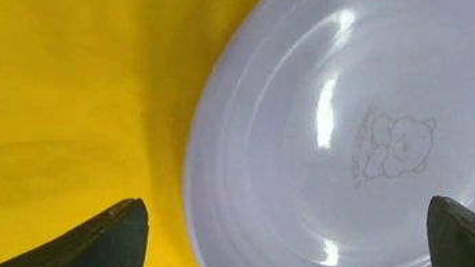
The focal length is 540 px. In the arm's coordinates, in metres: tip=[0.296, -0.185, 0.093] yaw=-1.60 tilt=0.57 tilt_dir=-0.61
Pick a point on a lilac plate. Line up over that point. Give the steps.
Lilac plate: pixel (399, 115)
Spot straight below the gripper: (233, 135)
Offset right in the picture ≈ 0.077 m
Offset up in the picture ≈ -0.005 m, ignoring height (the point only appears above the landing spot because of the viewpoint)
Picture right, in the arm's axes = (cos(yaw), sin(yaw)) = (cos(-1.60), sin(-1.60)) = (-0.029, -1.000)
Picture up, in the arm's axes = (-sin(yaw), cos(yaw)) = (1.000, -0.029)
Move = offset right × picture right + offset up × picture up = 0.077 × (-0.029, -1.000) + (-0.005) × (1.000, -0.029) = (-0.007, -0.077) m
Goal = tip + move = (0.296, -0.185) + (-0.007, -0.077) = (0.289, -0.262) m
Distance to move = √((-0.007)² + (-0.077)²) = 0.077 m
Lined up before moving (within 0.02 m)? 0.077 ≥ 0.02, so no
